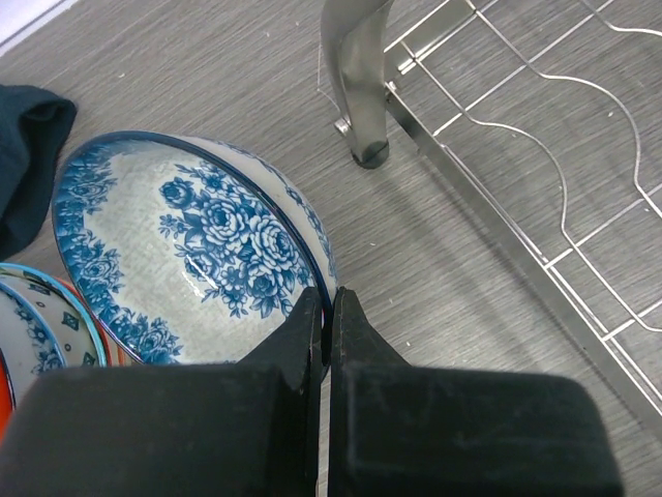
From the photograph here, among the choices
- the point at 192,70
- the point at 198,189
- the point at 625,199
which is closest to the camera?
the point at 198,189

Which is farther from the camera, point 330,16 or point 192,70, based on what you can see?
point 192,70

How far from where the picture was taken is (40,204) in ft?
0.94

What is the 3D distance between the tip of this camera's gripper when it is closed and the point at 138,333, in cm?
9.1

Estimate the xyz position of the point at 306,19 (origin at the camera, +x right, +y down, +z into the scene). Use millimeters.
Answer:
(-16, -152, 265)

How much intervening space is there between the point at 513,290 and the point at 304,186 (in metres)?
0.14

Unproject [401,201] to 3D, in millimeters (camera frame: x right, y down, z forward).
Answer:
(43, -30, 247)

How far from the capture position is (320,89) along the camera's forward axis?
261 mm

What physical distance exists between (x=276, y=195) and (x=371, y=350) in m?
0.06

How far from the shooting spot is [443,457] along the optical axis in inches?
1.18

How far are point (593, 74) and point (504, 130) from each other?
5.9cm

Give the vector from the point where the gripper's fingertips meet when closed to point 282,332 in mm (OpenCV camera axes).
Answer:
(-10, 3, -51)

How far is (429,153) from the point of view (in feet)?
0.81

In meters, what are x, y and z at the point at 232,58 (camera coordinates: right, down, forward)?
(-0.067, -0.130, 0.273)

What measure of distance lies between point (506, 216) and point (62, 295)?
0.25 metres

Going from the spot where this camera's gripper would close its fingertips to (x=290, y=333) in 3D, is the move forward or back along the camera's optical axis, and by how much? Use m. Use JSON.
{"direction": "back", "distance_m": 0.052}

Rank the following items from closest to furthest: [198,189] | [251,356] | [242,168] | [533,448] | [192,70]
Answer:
[533,448], [251,356], [242,168], [198,189], [192,70]

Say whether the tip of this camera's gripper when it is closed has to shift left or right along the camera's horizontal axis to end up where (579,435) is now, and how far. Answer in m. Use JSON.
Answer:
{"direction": "right", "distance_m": 0.021}

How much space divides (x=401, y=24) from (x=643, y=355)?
0.24 metres

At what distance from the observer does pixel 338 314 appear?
113mm

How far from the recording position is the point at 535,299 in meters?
0.23

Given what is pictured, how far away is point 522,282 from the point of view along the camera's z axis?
23.2 centimetres

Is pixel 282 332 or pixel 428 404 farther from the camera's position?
pixel 282 332

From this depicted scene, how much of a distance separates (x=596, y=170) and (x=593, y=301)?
0.245ft

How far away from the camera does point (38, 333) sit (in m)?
0.18

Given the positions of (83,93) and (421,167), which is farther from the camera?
(83,93)

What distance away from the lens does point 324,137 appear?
258 millimetres
